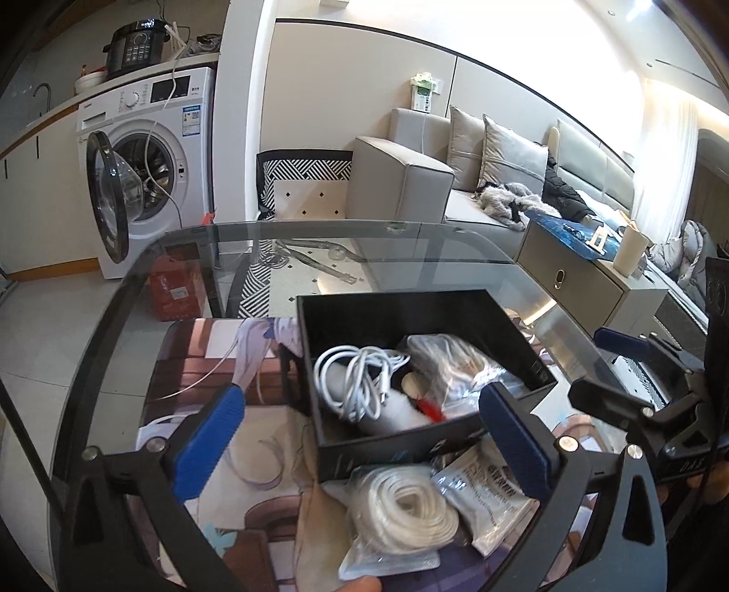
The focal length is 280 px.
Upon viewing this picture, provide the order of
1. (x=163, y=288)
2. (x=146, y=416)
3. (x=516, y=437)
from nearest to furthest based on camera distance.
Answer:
(x=516, y=437) → (x=146, y=416) → (x=163, y=288)

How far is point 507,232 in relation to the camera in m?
1.01

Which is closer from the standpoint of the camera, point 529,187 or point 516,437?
point 516,437

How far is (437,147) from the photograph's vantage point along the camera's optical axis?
134.1 cm

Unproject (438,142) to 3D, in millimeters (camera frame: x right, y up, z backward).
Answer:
(420, 885, -1323)

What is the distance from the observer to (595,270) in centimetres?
56.0

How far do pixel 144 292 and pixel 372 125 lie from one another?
1.46m

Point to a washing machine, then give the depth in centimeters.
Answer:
(146, 159), 68.1 centimeters

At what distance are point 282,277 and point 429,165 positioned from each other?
0.70 meters

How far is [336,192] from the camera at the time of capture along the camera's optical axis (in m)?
1.54

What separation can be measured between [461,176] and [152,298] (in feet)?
4.78

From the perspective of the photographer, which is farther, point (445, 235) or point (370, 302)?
point (445, 235)

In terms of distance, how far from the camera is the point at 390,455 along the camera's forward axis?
0.15m

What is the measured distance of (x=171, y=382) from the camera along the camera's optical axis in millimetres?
201

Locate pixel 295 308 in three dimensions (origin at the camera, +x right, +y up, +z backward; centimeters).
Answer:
(-7.8, -0.7, -31.4)

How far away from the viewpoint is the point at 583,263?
0.59 meters

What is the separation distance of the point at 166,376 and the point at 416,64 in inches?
68.48

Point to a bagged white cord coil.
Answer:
[401, 514]

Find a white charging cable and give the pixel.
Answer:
(351,378)

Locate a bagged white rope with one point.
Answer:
(460,364)

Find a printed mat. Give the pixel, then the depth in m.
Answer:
[196,373], 0.217 m

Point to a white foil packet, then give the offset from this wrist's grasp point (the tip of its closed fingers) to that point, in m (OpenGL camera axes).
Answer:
[492,491], offset (0.097, -0.107, -0.027)

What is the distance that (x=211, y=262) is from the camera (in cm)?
36.3
